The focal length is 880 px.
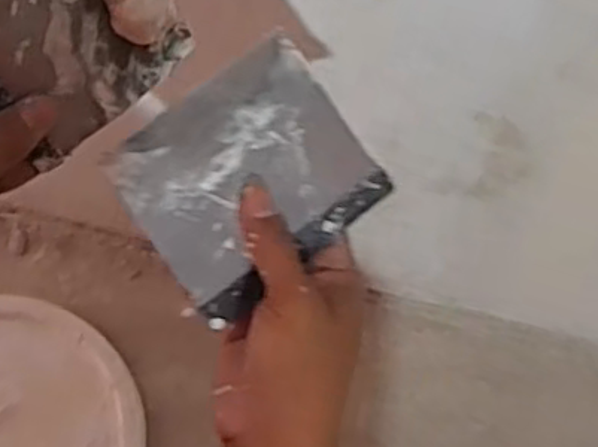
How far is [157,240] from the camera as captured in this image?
17.40 inches

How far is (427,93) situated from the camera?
2.106ft

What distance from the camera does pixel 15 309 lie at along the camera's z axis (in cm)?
86.6

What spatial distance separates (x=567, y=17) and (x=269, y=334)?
28.7 centimetres

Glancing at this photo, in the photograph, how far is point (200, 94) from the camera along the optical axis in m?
0.445

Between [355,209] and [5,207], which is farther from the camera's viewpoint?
[5,207]

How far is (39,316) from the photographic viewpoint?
86.4 cm

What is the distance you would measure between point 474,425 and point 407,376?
0.253 feet

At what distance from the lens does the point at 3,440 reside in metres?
0.798

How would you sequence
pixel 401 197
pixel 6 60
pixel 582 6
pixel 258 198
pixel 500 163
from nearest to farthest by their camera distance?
pixel 6 60 < pixel 258 198 < pixel 582 6 < pixel 500 163 < pixel 401 197

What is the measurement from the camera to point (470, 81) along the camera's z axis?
62.3cm

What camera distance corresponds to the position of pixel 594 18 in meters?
0.563

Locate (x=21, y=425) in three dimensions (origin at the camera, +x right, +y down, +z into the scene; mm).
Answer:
(-262, 191, 810)

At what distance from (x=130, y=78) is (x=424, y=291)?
0.493 meters

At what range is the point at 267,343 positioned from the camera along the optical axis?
1.386 ft

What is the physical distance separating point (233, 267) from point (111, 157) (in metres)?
0.083

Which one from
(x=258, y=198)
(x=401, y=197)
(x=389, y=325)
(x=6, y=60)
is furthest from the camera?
(x=389, y=325)

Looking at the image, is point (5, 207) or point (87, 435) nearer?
point (87, 435)

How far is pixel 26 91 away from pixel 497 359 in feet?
1.998

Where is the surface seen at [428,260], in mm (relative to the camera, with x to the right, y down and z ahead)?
(120, 35, 844)

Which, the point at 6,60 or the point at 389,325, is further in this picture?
the point at 389,325

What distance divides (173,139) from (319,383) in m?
0.138

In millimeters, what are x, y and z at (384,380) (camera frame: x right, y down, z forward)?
(82, 153, 865)
